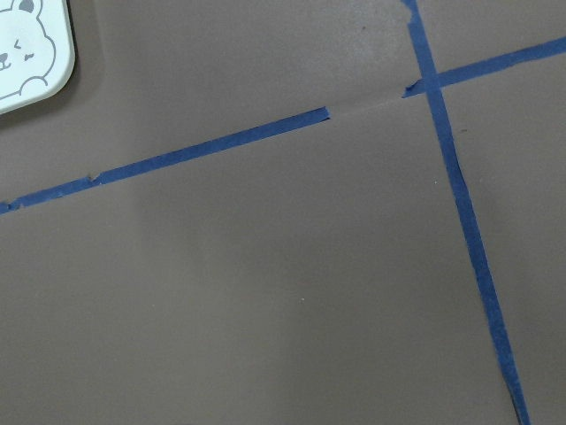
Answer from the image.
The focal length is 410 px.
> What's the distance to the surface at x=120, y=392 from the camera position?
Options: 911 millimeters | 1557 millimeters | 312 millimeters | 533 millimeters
312 millimeters
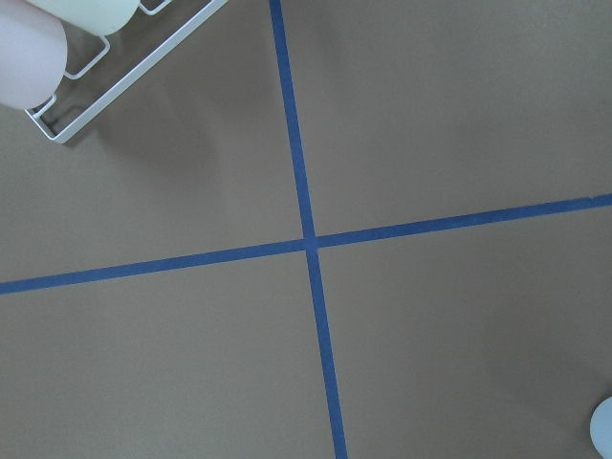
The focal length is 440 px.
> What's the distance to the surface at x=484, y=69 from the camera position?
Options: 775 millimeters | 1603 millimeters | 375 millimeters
375 millimeters
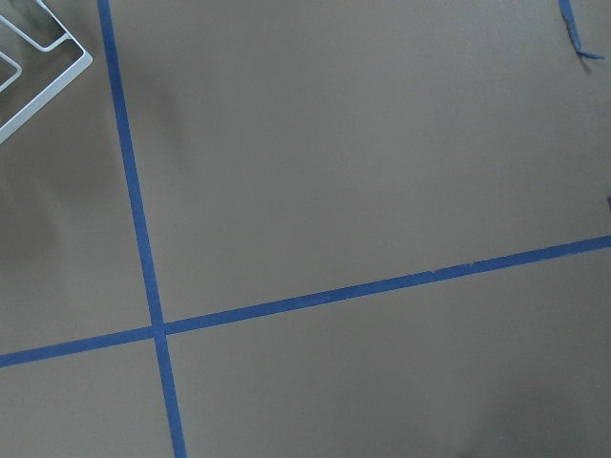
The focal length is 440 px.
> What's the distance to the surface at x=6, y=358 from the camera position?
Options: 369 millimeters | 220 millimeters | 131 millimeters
369 millimeters
